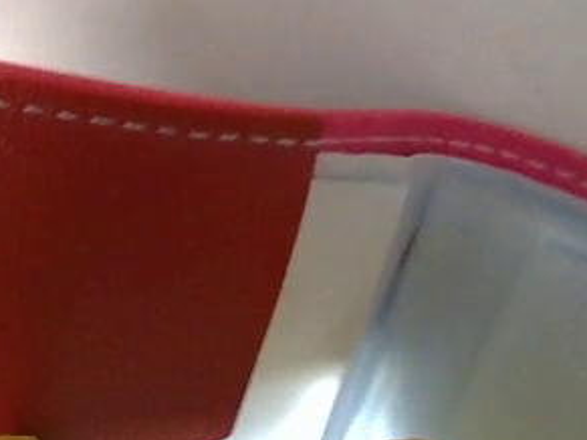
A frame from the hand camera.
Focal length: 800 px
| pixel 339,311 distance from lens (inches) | 4.3 |
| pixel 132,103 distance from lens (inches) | 3.3 |
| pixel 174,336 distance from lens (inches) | 4.0 |
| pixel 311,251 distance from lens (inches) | 4.2 |
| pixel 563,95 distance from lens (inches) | 3.5 |
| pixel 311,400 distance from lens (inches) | 4.5 |
